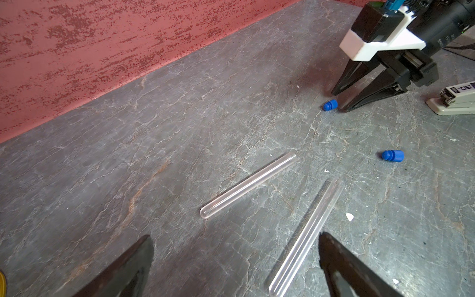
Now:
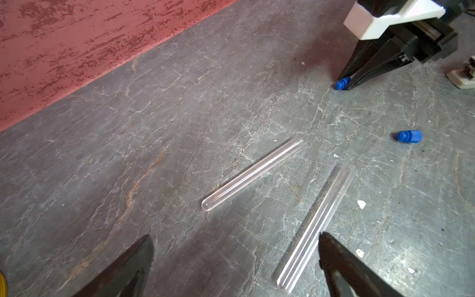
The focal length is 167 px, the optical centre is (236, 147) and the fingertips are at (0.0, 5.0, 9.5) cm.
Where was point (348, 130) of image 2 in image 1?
[338, 148]
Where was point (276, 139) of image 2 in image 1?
[272, 154]
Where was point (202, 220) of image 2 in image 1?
[200, 227]
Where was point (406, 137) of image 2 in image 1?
[390, 156]
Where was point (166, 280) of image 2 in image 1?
[162, 284]
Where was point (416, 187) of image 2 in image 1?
[400, 202]
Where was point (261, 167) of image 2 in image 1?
[257, 179]
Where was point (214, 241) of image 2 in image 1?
[210, 247]
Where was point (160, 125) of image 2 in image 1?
[165, 136]
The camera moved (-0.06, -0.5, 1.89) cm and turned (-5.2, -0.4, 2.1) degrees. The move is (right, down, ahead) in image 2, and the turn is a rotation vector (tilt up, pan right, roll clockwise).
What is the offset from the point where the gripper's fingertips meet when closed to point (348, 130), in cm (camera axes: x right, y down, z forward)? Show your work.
Match in image 1: (338, 148)
Lens distortion: small
Corrected for the turn = (338, 148) rotated by (5.2, 0.4, -2.1) degrees = (340, 129)
Parallax in x = 340 - 348 = -8 px, too small to triangulate
Depth ~ 24.0 cm
Right of the camera ~ 16.2 cm
Down from the camera ~ -2.3 cm
From the fingertips = (right, down, depth) - fingertips = (16.2, -2.3, 24.0) - (0.0, 5.0, 9.5) = (16.2, -7.3, 14.5) cm
Between the fingers? no
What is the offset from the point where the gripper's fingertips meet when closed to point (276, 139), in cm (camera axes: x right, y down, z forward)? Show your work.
Match in image 1: (272, 154)
Lens distortion: small
Corrected for the turn = (272, 154) rotated by (5.2, 0.4, -2.1) degrees = (273, 137)
Parallax in x = 273 - 276 = -3 px, too small to triangulate
Depth ~ 24.2 cm
Right of the camera = (x - centre x) * depth / focal length = (276 - 236) * 24.2 / 167 = 5.8 cm
Down from the camera = (y - centre y) * depth / focal length = (139 - 147) * 24.2 / 167 = -1.2 cm
From the fingertips = (right, down, depth) - fingertips = (5.8, -1.2, 24.2) - (0.0, 5.0, 9.5) = (5.8, -6.2, 14.7) cm
Between the fingers? no
